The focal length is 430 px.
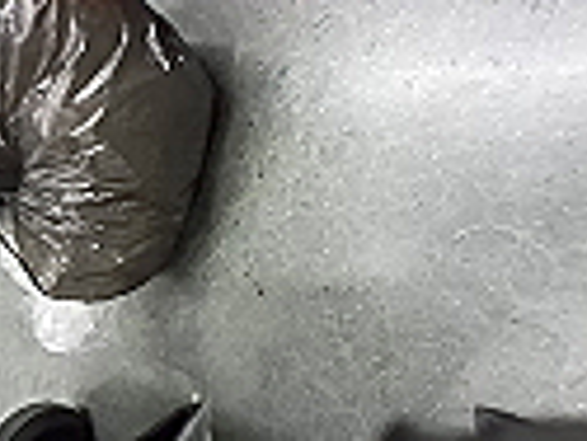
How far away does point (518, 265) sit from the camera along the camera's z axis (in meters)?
0.32

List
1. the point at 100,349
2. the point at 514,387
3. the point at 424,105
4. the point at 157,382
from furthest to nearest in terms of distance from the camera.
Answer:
the point at 100,349
the point at 157,382
the point at 424,105
the point at 514,387

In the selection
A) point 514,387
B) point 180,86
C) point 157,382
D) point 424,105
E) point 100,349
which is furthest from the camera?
point 100,349

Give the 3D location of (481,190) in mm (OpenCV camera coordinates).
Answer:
(147, -24, 337)

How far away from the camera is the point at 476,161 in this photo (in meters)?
0.34

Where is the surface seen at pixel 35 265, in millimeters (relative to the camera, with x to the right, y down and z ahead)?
(-264, 46, 424)

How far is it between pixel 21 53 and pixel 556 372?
515mm

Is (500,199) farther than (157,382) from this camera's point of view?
No

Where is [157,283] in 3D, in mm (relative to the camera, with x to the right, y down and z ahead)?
(-180, 84, 553)

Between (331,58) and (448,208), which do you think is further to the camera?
(331,58)

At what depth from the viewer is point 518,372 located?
322 mm

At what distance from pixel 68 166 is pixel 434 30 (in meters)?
0.35

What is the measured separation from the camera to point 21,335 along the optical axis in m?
0.78

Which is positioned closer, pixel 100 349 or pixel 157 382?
pixel 157 382

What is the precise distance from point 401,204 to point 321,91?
137 millimetres

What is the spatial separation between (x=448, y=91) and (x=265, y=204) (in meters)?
0.21

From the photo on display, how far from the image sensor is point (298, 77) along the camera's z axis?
0.43 meters

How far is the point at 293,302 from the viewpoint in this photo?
0.43 meters

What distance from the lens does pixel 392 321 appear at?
37.6 centimetres

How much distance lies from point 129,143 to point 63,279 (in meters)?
0.16

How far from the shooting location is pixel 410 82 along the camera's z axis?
0.37 m

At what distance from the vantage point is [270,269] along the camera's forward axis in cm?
45.0

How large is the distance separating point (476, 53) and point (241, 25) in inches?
10.06
